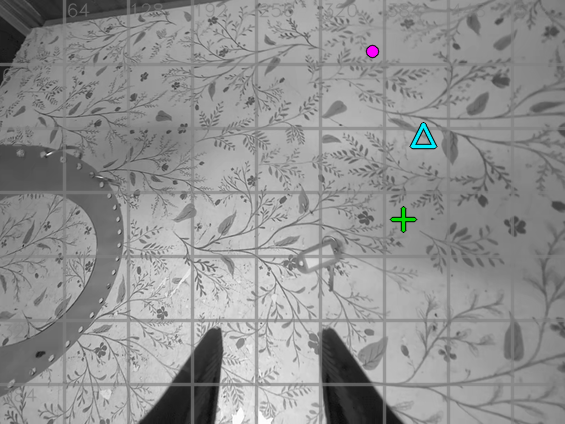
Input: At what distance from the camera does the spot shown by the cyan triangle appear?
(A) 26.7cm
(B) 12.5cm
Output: (A)
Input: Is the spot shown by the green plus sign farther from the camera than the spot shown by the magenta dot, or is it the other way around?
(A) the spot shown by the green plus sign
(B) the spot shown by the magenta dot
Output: (B)
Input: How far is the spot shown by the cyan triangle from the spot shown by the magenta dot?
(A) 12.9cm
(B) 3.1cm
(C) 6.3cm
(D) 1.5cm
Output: (A)
